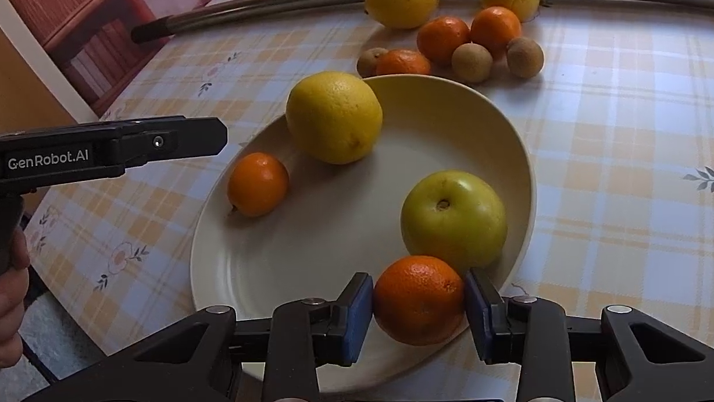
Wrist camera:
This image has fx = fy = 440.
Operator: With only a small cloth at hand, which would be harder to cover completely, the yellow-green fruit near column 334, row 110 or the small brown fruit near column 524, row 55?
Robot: The yellow-green fruit
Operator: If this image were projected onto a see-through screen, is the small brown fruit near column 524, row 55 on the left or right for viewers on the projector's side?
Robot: Right
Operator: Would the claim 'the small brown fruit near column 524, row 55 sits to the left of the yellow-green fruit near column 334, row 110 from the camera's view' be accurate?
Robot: No
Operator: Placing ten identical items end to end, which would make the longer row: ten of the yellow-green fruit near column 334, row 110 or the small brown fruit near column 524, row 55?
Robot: The yellow-green fruit
